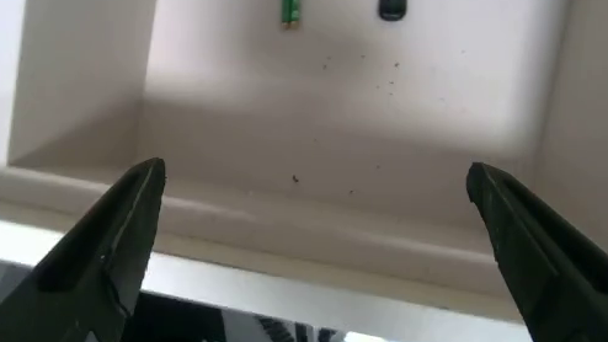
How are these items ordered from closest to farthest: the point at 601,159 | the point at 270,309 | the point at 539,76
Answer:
1. the point at 270,309
2. the point at 601,159
3. the point at 539,76

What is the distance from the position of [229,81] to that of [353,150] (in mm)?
120

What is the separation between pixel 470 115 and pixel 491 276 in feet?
0.57

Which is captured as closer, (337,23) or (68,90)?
(68,90)

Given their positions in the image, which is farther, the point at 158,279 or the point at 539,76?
the point at 539,76

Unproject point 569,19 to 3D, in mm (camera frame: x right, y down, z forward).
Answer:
(195, -112, 303)

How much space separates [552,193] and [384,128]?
12.8cm

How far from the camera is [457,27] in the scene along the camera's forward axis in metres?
0.33

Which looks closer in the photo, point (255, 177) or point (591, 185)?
point (591, 185)

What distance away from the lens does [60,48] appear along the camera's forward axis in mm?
233

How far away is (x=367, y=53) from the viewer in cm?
33.3

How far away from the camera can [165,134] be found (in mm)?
344

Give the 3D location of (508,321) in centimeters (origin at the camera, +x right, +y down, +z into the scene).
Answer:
(8.4, 6.2, 16.5)

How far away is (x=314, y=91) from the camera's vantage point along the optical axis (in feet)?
1.10

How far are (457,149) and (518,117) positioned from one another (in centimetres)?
5.3

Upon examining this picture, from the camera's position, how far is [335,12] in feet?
1.10

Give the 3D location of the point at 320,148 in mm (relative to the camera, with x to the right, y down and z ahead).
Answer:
(13, -19, 336)

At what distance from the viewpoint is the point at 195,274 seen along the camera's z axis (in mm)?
174

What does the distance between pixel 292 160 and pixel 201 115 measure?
8.7 cm

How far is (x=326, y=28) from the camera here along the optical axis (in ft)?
1.10

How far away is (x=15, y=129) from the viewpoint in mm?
208

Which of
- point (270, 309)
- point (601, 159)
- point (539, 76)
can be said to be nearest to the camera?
point (270, 309)

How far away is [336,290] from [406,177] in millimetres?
183
